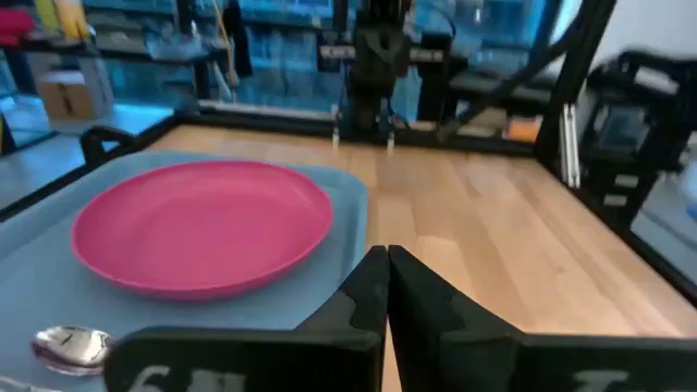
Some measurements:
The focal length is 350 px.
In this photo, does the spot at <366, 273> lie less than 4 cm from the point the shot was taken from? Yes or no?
no

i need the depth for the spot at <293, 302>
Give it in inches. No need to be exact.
About 12 in.

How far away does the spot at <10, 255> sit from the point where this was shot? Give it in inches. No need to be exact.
13 in.

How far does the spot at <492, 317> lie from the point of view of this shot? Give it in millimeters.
Approximately 63 mm.

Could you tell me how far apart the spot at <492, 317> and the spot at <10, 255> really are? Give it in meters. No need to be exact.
0.44 m

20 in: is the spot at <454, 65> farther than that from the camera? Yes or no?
yes

